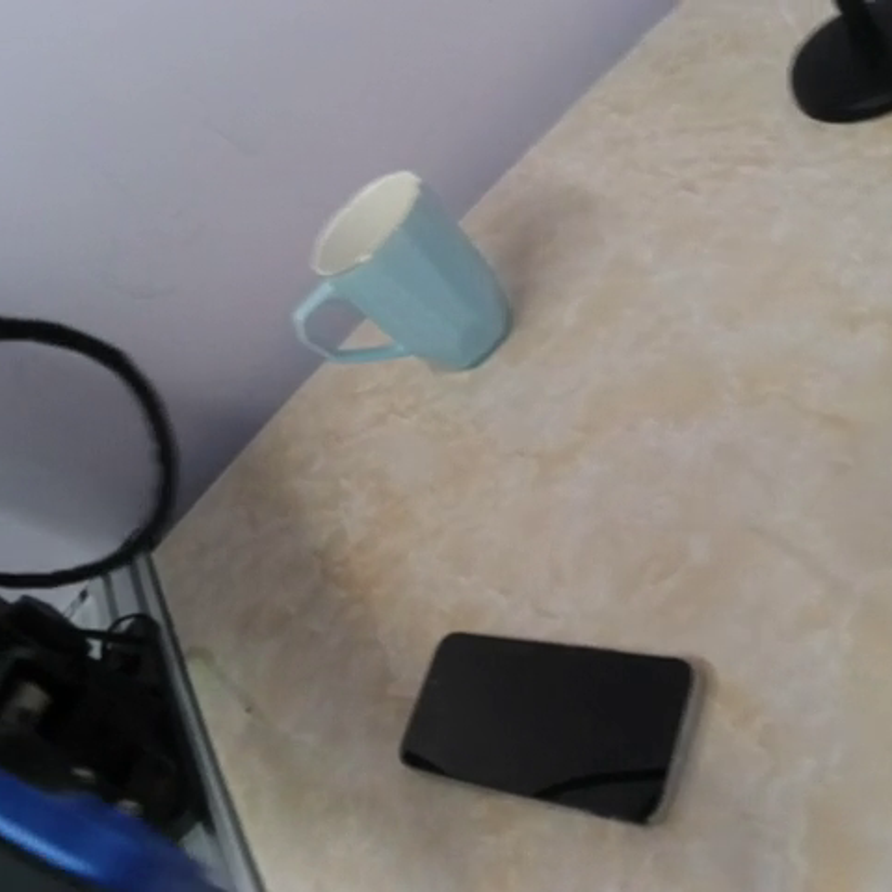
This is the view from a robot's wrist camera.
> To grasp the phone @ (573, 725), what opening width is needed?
About 7 cm across.
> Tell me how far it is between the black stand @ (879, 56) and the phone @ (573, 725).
About 42 cm apart.
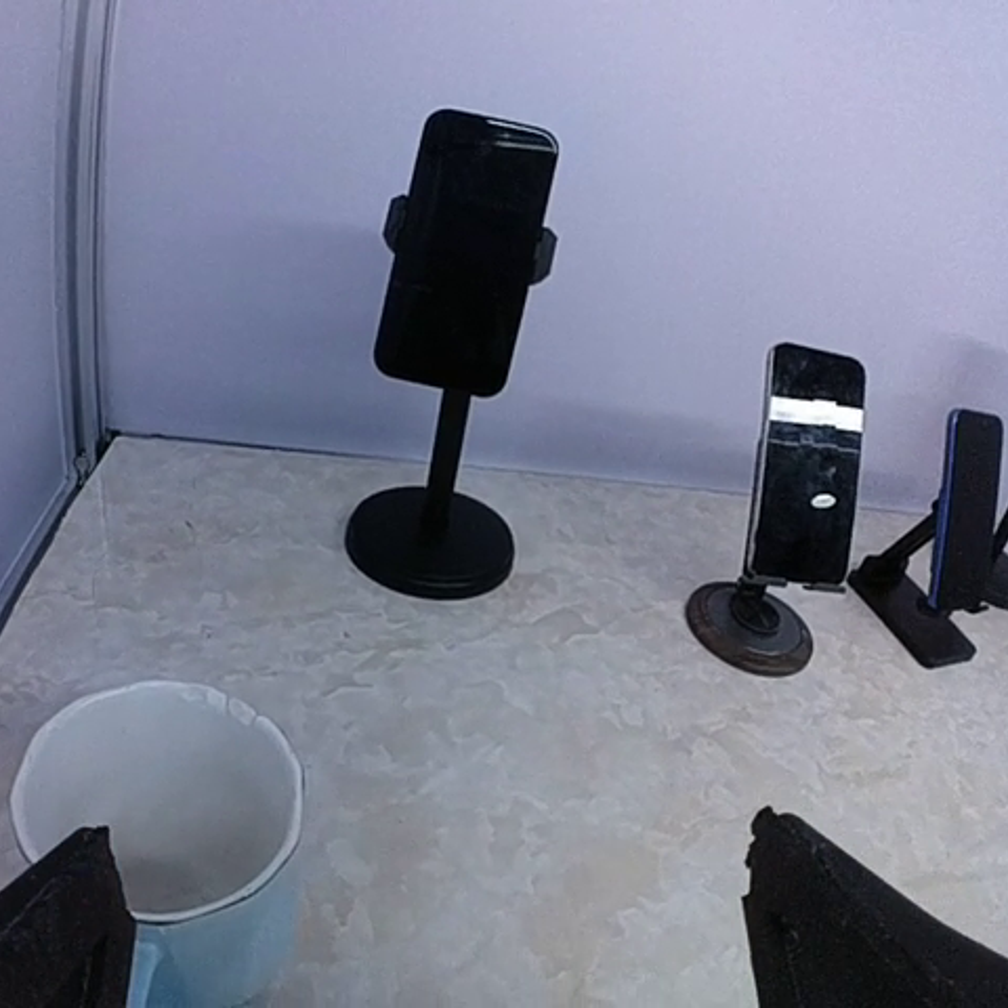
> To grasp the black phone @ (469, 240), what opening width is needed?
About 7 cm across.
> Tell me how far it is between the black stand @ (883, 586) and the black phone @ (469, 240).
About 44 cm apart.
